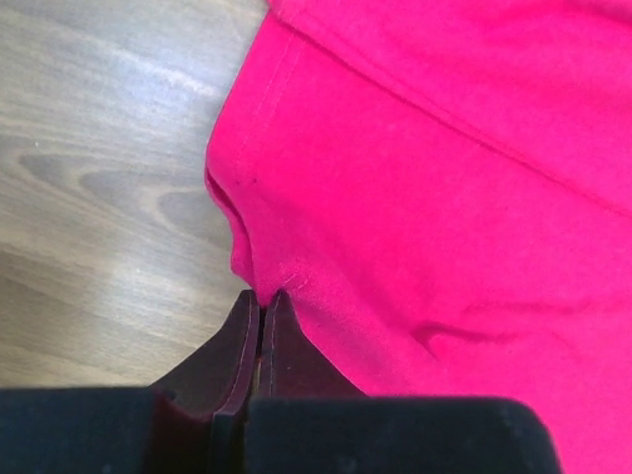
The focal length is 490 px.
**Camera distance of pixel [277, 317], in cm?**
11.6

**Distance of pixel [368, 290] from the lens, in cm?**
23.7

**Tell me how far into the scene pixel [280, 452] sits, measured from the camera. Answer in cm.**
3.1

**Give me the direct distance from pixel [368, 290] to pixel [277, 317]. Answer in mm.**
126

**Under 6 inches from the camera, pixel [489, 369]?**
no

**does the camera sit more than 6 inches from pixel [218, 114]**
yes

